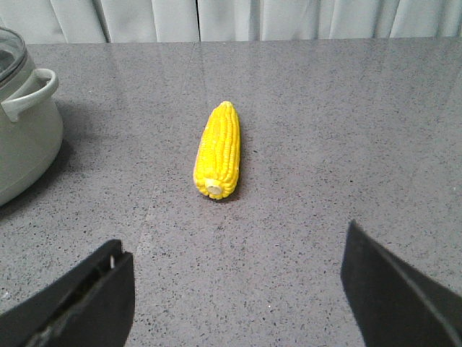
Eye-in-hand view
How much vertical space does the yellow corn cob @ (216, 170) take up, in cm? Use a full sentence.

In this pose, the height of the yellow corn cob @ (216, 170) is 4.7 centimetres.

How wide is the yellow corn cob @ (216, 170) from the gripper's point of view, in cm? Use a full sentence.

To grasp the yellow corn cob @ (216, 170), the gripper must open about 4.9 centimetres.

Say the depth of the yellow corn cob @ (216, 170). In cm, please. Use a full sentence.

The range from the camera to the yellow corn cob @ (216, 170) is 38.8 centimetres.

